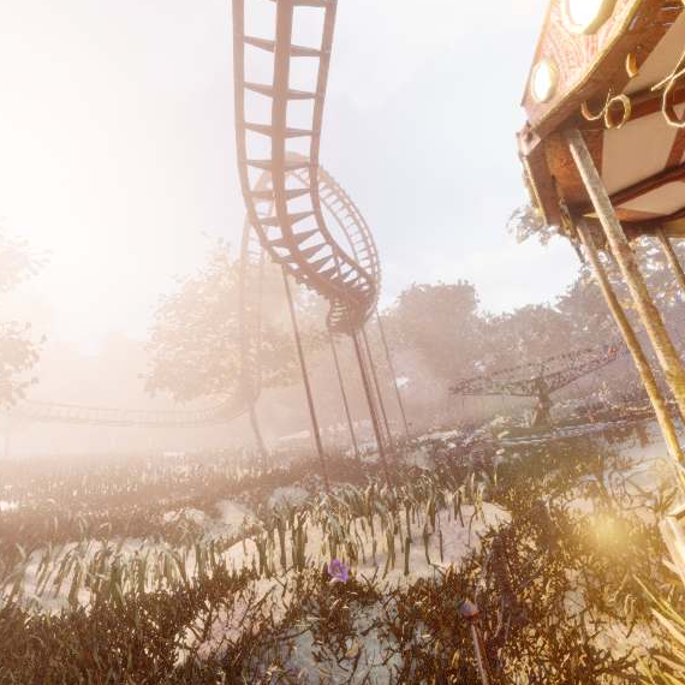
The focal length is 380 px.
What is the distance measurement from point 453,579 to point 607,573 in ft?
8.16

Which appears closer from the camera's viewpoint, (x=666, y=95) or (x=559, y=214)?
(x=666, y=95)

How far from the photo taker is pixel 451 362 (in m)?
76.9

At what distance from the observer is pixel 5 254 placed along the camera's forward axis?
22.3 m

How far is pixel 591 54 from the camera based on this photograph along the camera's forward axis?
2129 millimetres

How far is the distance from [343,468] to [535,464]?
37.2ft

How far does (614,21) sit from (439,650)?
6.65 metres

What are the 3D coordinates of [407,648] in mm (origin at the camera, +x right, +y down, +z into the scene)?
(933, 4396, 5551)

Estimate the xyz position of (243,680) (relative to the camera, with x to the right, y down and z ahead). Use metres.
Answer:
(-1.20, 4.07, 4.63)

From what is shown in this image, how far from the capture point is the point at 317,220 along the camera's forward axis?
42.6 ft

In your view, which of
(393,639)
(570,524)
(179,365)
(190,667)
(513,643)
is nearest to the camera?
(190,667)

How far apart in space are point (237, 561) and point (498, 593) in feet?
19.6

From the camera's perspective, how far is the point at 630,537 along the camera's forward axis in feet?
21.5

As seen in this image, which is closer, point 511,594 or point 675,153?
point 675,153

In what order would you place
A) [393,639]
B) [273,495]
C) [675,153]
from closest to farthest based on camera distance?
[675,153]
[393,639]
[273,495]

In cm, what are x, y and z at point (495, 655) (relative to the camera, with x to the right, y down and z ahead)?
(166, 340, 420)

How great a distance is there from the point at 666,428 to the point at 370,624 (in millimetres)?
4885

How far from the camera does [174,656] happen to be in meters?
4.85

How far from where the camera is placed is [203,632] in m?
5.06

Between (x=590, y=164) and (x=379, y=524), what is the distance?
384 inches

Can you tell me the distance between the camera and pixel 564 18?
7.14ft

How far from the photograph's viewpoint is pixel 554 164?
3589 millimetres
